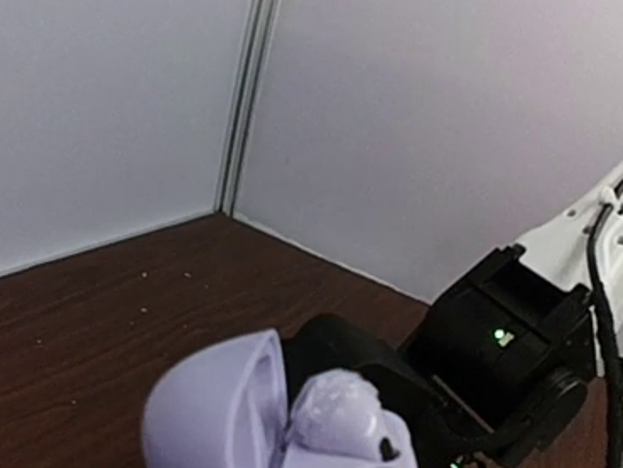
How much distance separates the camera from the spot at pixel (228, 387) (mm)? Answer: Maybe 68 mm.
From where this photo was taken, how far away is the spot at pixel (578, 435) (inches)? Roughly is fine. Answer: 22 in from the camera.
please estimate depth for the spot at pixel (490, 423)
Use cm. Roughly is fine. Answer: Close to 24 cm.
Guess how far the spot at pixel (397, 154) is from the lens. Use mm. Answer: Roughly 854 mm from the viewpoint.
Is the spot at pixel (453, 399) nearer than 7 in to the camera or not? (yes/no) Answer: No
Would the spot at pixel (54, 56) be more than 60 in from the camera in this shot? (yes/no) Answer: No
